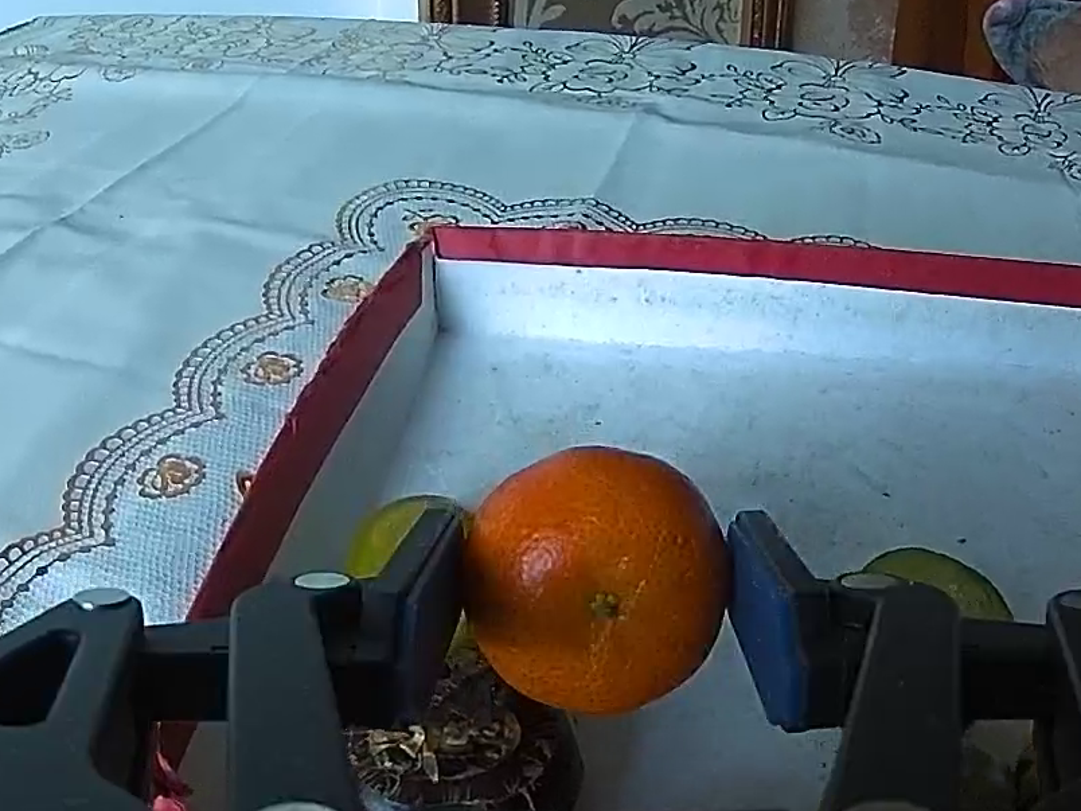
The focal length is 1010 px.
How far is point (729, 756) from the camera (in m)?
0.18
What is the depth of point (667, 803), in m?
0.17
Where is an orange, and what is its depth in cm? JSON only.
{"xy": [593, 558], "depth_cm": 13.4}
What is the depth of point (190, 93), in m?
0.50
